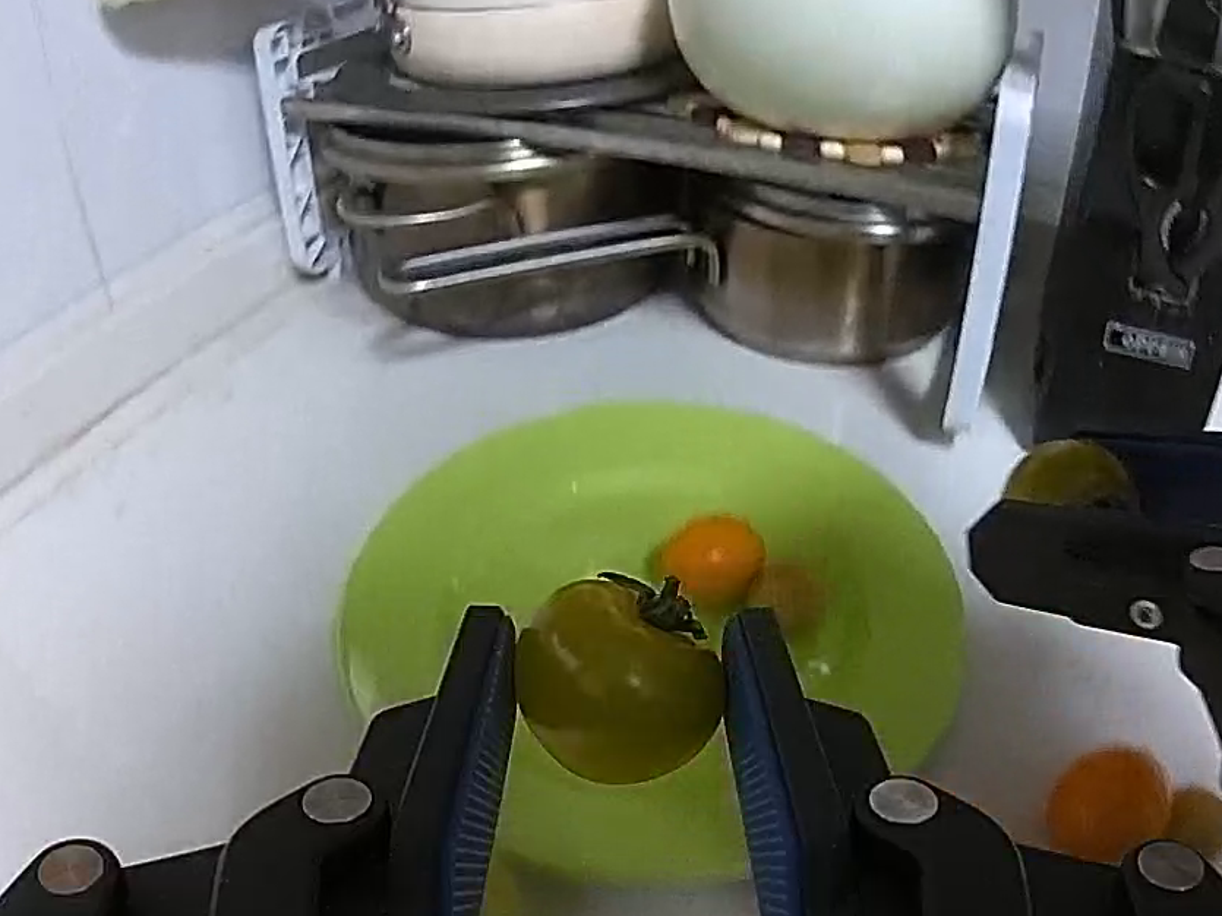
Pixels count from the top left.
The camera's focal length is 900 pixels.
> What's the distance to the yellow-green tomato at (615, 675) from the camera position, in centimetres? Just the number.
11.1
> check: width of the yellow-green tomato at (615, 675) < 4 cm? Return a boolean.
true
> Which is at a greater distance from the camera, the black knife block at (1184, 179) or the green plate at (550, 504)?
green plate
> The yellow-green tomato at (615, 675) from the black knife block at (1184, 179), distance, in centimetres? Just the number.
30.5
